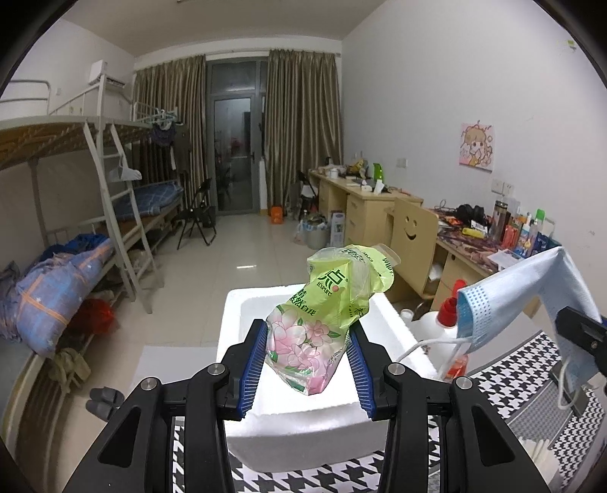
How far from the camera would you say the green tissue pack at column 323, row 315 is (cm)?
10 cm

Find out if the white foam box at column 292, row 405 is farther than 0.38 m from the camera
No

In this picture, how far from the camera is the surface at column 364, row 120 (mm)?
2504 mm

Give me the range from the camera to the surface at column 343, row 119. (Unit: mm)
3060 mm

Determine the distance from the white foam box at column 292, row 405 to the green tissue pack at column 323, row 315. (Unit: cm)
21 cm

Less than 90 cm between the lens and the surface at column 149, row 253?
No

